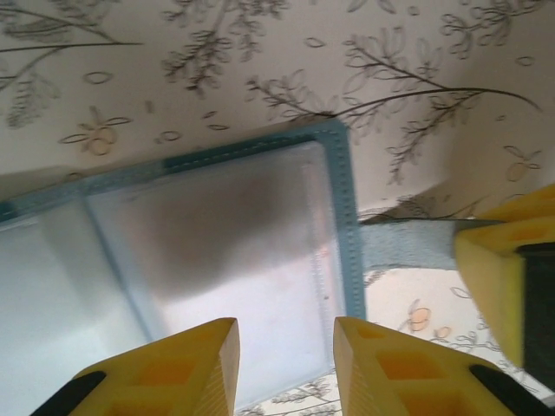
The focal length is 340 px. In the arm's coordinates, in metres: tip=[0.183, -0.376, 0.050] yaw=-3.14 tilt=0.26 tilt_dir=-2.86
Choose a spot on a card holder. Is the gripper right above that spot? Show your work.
Card holder: pixel (260, 234)
Where the gripper would land: (262, 268)
Error right in the picture ≈ 0.000 m
Error up in the picture ≈ 0.014 m
Picture right, in the arm's axes = (cos(yaw), sin(yaw)) = (cos(-3.14), sin(-3.14)) = (-1.000, -0.002)
Picture up, in the arm's axes = (-sin(yaw), cos(yaw)) = (0.002, -1.000)
Move = error right · picture right + error up · picture up = 0.000 · (-1.000, -0.002) + 0.014 · (0.002, -1.000) = (0.000, -0.014) m
Goal = tip + move = (0.183, -0.376) + (0.000, -0.014) = (0.183, -0.390) m
Distance to move = √(0.000² + (-0.014)²) = 0.014 m
Lined up (within 0.02 m)? 0.014 < 0.02, so yes
